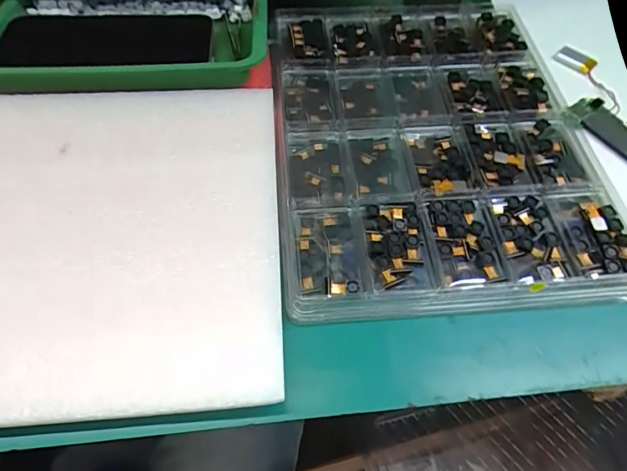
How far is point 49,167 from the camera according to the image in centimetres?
28.6

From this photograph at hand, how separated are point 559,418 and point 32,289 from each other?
62.2 cm

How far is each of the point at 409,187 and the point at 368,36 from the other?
0.497 feet

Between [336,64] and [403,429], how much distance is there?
440mm

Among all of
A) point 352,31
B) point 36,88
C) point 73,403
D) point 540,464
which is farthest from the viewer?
point 540,464

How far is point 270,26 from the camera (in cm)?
35.9

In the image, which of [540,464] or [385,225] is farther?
[540,464]

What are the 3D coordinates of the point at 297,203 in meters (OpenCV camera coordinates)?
(-0.010, -0.020, 0.267)

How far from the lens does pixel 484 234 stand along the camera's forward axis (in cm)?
25.9

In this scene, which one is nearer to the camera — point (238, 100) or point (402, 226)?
point (402, 226)

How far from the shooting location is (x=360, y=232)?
26.2cm

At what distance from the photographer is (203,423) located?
0.218 meters

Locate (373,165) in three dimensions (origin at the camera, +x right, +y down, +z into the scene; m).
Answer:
(0.042, -0.049, 0.296)

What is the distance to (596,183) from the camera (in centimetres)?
28.3

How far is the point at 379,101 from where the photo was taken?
12.78 inches

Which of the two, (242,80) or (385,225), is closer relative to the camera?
(385,225)

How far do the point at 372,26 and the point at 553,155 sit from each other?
18.3cm

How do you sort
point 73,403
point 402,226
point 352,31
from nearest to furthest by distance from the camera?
point 73,403 < point 402,226 < point 352,31

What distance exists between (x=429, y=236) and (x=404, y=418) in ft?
1.211

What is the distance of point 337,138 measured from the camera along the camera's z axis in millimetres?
304

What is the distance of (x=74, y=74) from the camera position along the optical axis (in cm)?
29.2

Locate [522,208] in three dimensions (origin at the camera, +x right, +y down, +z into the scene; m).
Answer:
(0.130, -0.017, 0.269)

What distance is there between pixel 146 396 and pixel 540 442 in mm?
523
